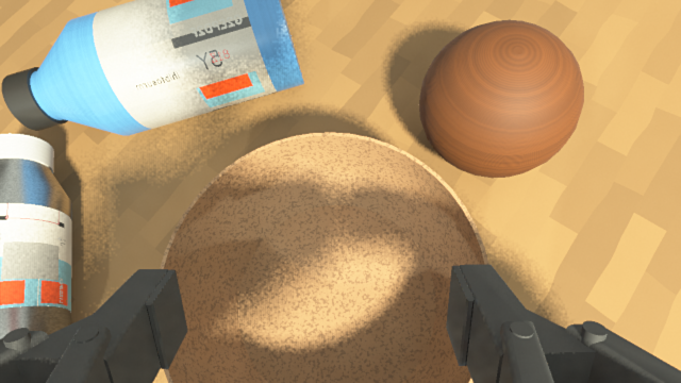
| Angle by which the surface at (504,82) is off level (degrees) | 23 |
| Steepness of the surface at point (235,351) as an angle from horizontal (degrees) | 61 |
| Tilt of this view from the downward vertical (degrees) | 22 |
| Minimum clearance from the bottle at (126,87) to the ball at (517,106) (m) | 0.060 |
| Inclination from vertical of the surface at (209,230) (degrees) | 8 |
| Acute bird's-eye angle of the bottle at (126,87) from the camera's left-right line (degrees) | 15 |
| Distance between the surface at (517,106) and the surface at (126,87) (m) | 0.169 |
